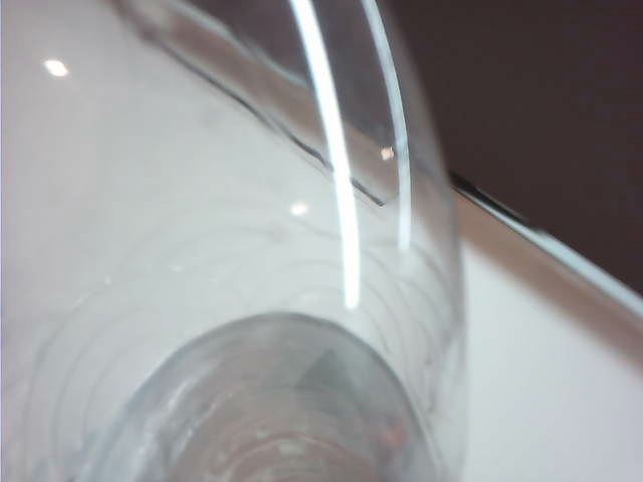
pixel (526, 155) vs pixel (625, 352) nearer ... pixel (625, 352)
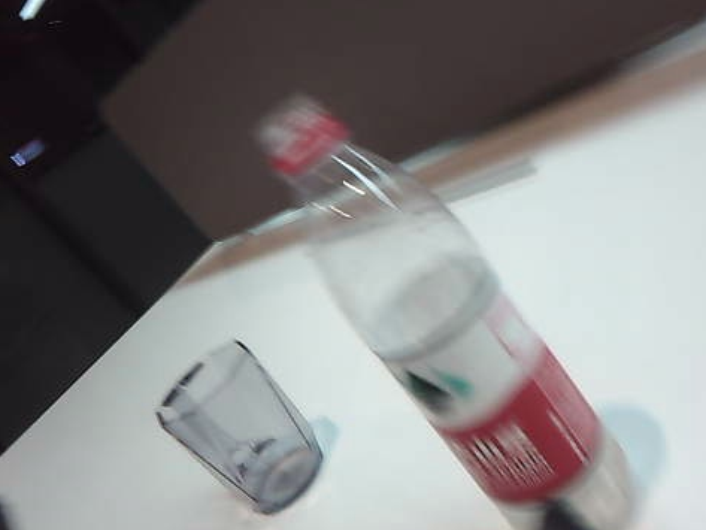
the bottle at pixel (467, 378) vs the mug at pixel (245, 426) nearer ... the bottle
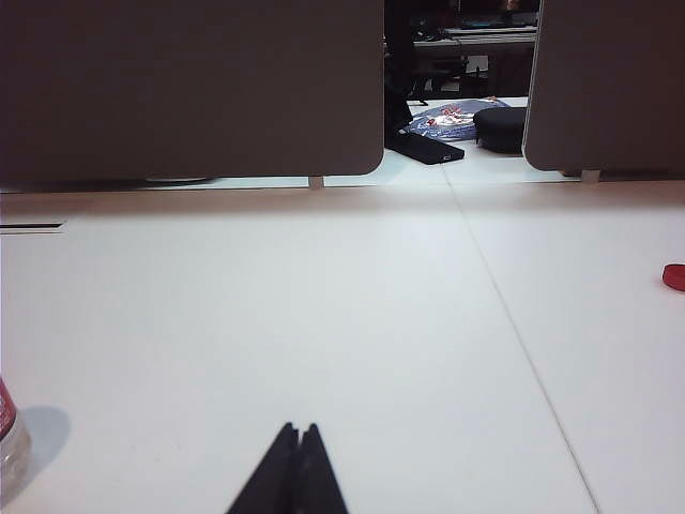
pixel (339, 172) vs pixel (325, 418) nearer ... pixel (325, 418)
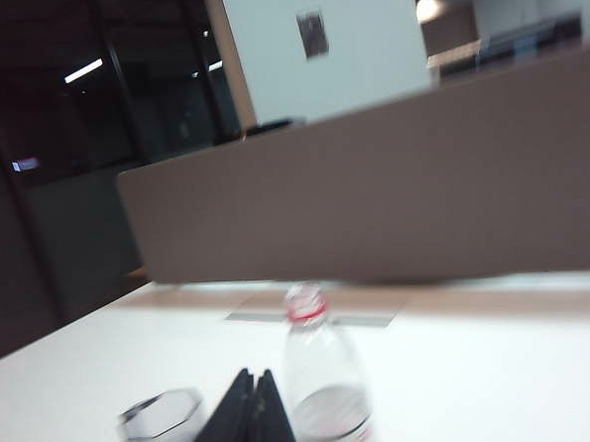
pixel (91, 108) vs pixel (382, 379) nearer ... pixel (382, 379)
